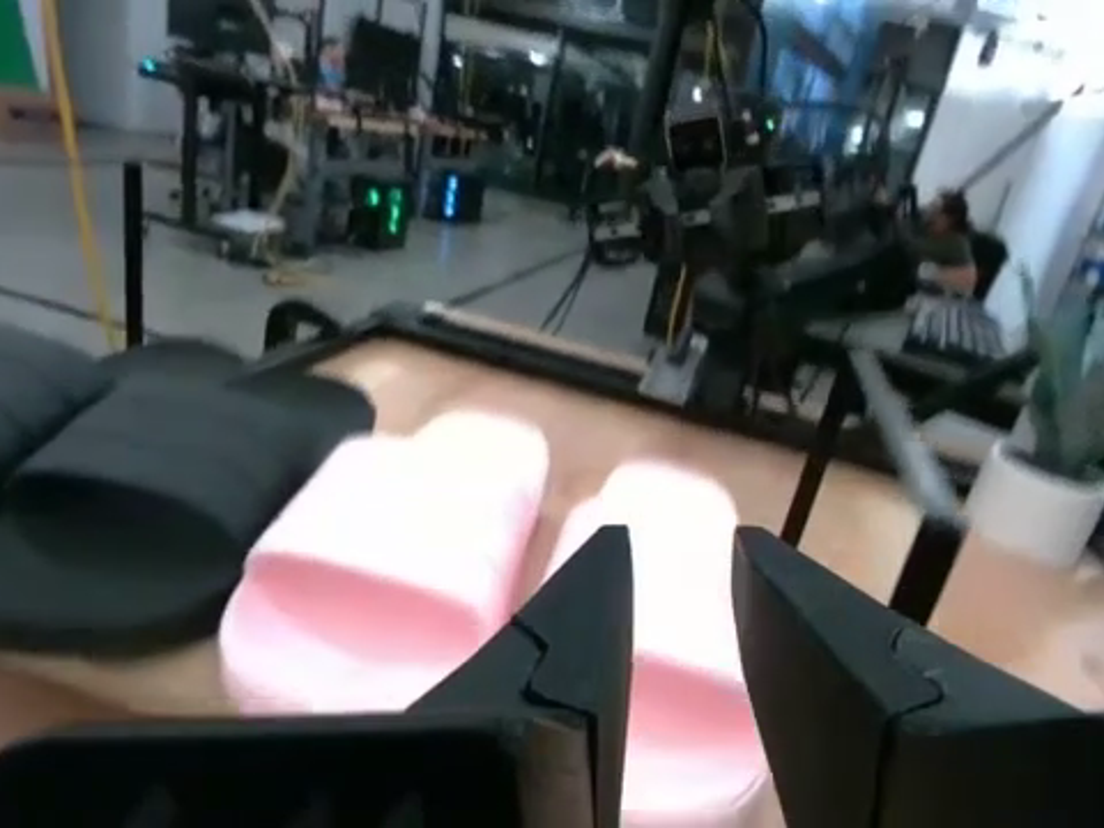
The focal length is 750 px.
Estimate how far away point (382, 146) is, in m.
3.72
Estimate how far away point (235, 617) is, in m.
0.28
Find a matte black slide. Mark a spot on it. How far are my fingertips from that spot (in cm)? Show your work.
Where the fingertips would meet: at (682, 552), depth ≈ 11.0 cm
Matte black slide: at (93, 573), depth ≈ 27.4 cm
Ahead = object depth − fingertip depth = 27.4 − 11.0 = 16.4 cm
Right of the fingertips ≈ -20.4 cm
Down from the fingertips ≈ 3.8 cm
Straight-line distance = √(ahead² + right² + down²) = √(16.4² + (-20.4)² + 3.8²) = 26.4 cm
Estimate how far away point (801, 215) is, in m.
0.57
